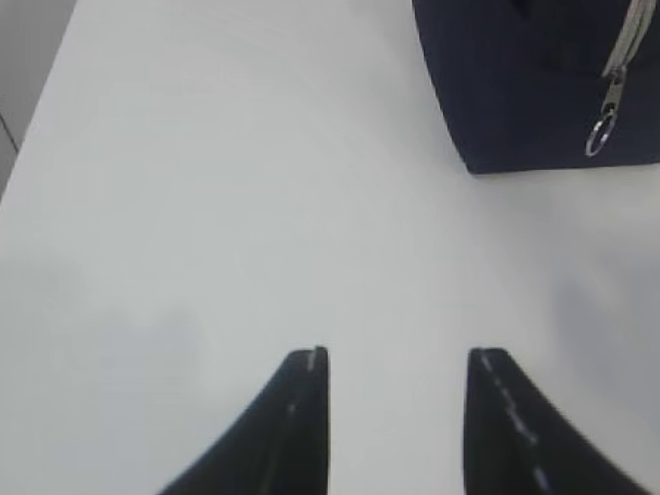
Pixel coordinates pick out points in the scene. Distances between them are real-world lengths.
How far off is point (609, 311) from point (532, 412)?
339 mm

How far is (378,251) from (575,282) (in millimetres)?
117

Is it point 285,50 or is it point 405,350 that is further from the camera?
point 285,50

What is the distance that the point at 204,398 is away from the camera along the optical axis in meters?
0.38

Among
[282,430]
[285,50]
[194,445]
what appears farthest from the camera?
[285,50]

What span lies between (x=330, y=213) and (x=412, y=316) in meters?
0.09

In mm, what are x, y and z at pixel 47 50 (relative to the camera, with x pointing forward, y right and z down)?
(828, -312, -219)

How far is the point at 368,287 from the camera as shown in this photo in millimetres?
421

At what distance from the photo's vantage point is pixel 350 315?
1.342 feet

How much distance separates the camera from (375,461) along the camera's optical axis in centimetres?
35.7

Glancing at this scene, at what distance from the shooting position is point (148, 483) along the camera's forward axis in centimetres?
35.5

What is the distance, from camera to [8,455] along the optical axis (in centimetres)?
36.6

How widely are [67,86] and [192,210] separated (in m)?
0.16

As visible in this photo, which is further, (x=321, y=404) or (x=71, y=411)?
(x=71, y=411)

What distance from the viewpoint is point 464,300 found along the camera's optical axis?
0.41 m

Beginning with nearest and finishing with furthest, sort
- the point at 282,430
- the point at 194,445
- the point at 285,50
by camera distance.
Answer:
1. the point at 282,430
2. the point at 194,445
3. the point at 285,50

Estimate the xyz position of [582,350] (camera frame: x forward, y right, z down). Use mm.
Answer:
(390, 137, 56)

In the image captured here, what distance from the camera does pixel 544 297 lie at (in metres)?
0.41

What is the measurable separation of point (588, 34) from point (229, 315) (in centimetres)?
24.6

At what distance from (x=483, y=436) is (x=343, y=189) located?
14.69 inches

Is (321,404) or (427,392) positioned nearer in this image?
(321,404)

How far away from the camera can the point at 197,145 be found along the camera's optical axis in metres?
0.50

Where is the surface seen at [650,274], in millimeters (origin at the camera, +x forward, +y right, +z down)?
(421, 190, 16)
